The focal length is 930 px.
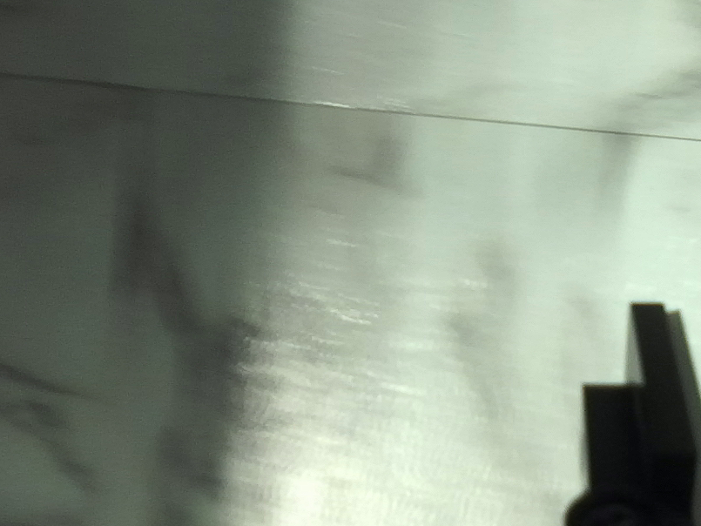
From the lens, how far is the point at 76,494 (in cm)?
37.6

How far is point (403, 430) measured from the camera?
34.4 cm

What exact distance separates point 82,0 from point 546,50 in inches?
6.60

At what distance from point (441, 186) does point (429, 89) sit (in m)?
0.034

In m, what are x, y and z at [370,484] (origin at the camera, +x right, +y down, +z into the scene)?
(0.007, 0.081, 0.348)

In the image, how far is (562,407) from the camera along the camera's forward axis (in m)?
0.329

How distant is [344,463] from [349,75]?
0.139m

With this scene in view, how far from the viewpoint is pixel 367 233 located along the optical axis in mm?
348

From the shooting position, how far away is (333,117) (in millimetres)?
352

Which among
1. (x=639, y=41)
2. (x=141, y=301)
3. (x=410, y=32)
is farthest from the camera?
(x=141, y=301)

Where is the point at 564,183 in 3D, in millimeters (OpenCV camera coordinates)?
(75, -28, 330)

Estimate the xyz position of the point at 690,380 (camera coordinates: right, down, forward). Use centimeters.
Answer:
(4.4, 1.5, 11.9)

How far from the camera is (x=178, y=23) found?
14.46 inches

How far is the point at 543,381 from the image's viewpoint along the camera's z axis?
33.1 cm

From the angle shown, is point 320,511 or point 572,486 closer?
point 572,486

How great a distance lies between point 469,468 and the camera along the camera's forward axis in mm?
338

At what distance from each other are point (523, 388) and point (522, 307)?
0.029 metres

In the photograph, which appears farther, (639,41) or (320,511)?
(320,511)

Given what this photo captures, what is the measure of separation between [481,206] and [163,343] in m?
0.127

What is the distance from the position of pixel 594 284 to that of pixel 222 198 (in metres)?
0.137

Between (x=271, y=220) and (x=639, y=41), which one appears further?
(x=271, y=220)

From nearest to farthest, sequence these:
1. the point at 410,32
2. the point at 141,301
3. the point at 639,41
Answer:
the point at 639,41, the point at 410,32, the point at 141,301

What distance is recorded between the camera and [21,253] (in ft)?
1.254
